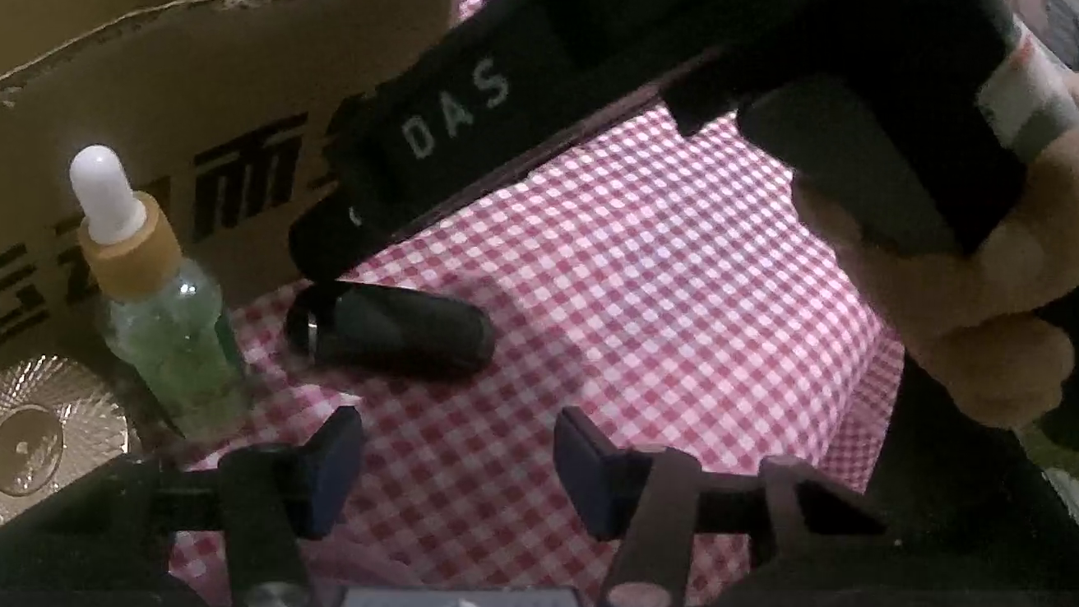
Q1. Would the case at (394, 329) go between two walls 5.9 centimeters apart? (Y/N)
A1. Y

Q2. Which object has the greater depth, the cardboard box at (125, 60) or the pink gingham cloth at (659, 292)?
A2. the pink gingham cloth

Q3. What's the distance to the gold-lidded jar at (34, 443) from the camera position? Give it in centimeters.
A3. 11.5 centimeters

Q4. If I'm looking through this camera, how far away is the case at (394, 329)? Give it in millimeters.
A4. 176 millimeters

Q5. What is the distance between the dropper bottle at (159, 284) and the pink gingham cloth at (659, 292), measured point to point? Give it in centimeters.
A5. 16.4 centimeters

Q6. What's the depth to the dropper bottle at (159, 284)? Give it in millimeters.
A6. 121 millimeters

